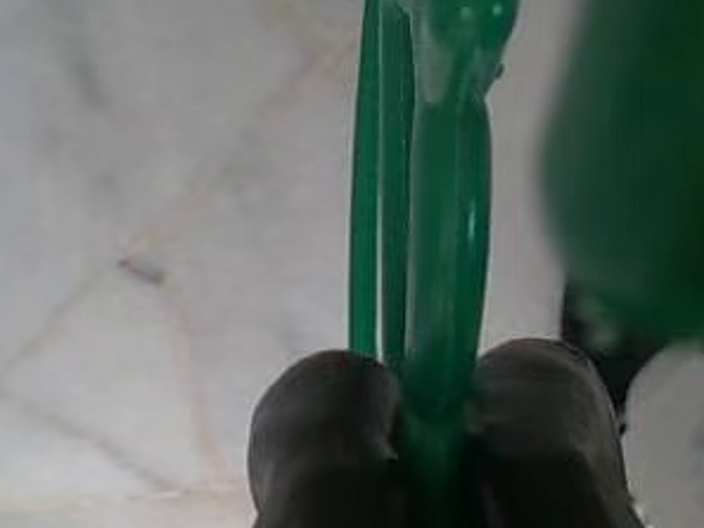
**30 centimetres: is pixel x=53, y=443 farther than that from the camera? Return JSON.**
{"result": true}

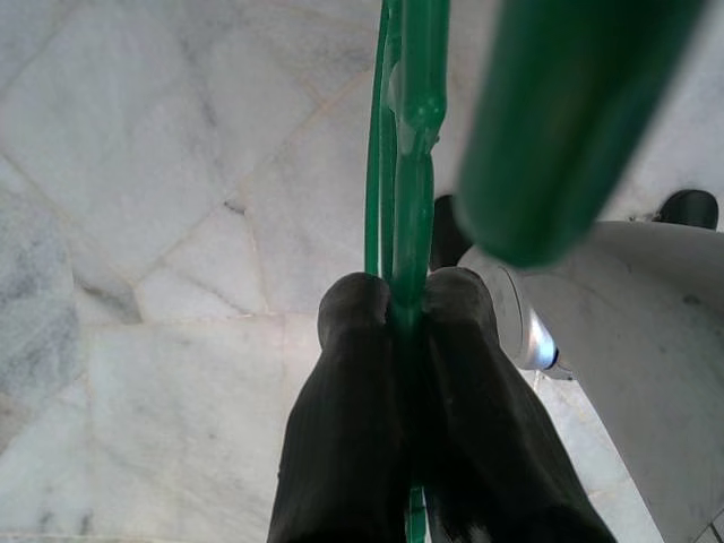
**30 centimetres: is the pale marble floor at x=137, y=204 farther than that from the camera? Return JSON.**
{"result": true}

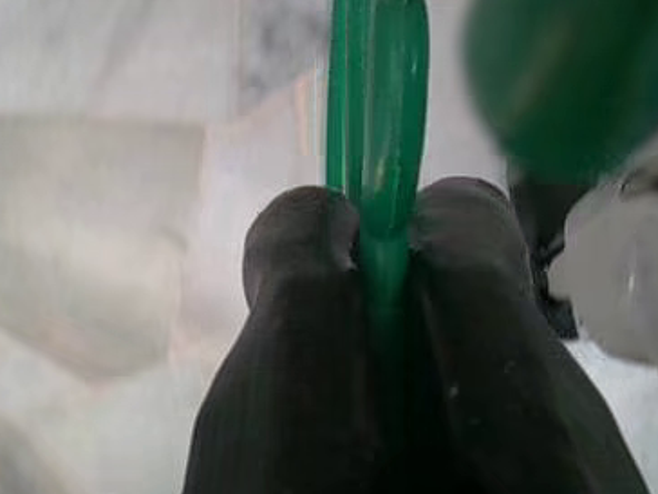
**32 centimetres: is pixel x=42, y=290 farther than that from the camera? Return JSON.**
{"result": true}

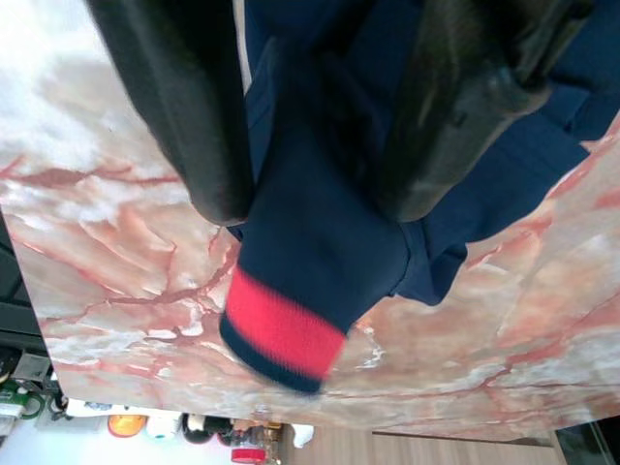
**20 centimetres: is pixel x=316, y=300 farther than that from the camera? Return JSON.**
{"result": false}

